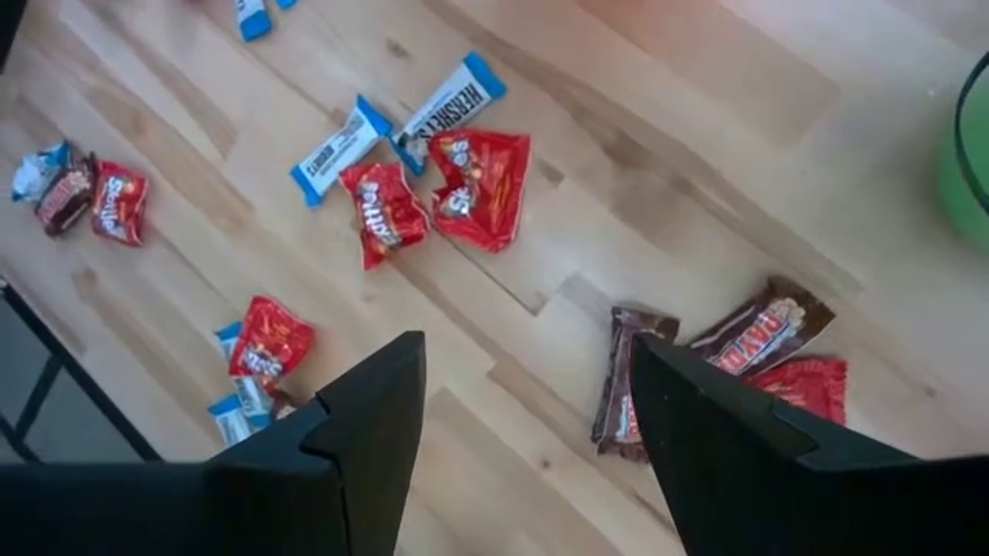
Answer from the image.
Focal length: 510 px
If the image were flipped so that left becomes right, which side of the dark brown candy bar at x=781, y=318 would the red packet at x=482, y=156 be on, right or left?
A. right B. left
A.
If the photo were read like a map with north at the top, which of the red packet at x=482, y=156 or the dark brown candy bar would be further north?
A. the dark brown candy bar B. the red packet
B.
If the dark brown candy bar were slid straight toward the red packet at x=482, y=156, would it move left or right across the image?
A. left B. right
A.
